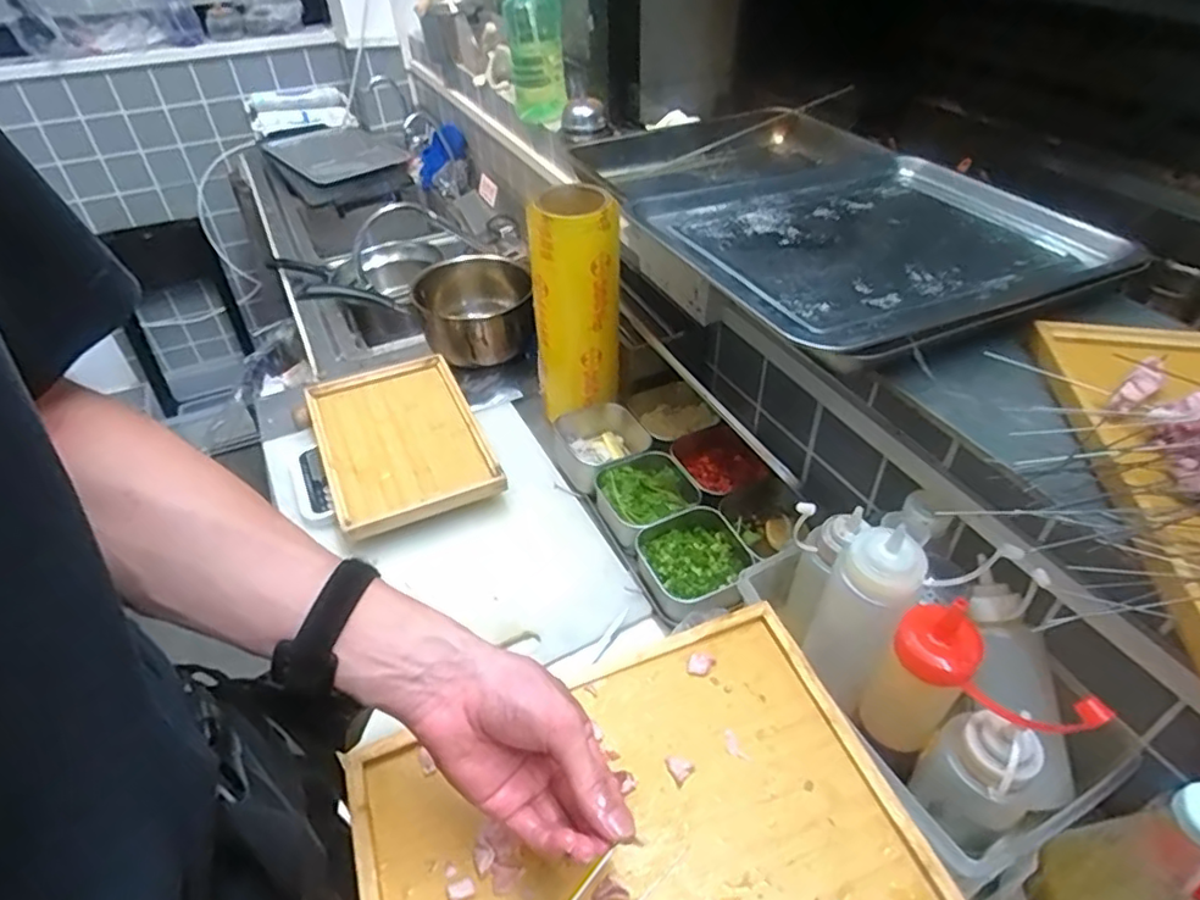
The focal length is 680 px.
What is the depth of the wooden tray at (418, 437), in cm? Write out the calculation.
Endpoints: (328, 489), (486, 435)
Actual size ≈ 21.3 cm
Size in the image = √((486 - 328)² + (489 - 435)²) = 167 px
Depth = focal length · actual size / size in the image = 680 · 21.3 / 167 = 86.7 cm
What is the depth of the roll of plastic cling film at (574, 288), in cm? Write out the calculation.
Endpoints: (569, 184), (587, 408)
Actual size ≈ 28.4 cm
Size in the image = √((587 - 569)² + (408 - 184)²) = 225 px
Depth = focal length · actual size / size in the image = 680 · 28.4 / 225 = 85.8 cm
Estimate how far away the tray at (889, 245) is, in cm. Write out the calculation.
Endpoints: (628, 208), (1146, 262)
Actual size ≈ 54.1 cm
Size in the image = √((1146 - 628)² + (262 - 208)²) = 521 px
Depth = focal length · actual size / size in the image = 680 · 54.1 / 521 = 70.6 cm
